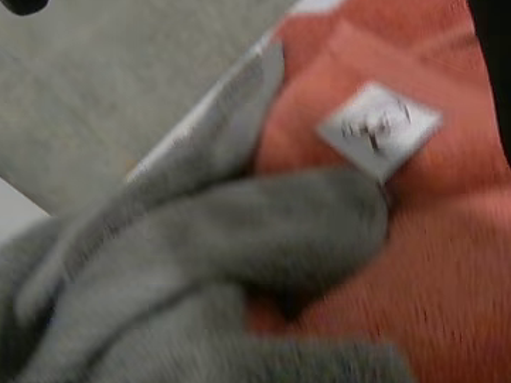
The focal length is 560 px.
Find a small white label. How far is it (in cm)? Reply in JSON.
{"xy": [380, 127], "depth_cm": 21.2}
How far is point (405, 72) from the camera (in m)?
0.228
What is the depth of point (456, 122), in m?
0.190
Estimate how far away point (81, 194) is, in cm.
54.3
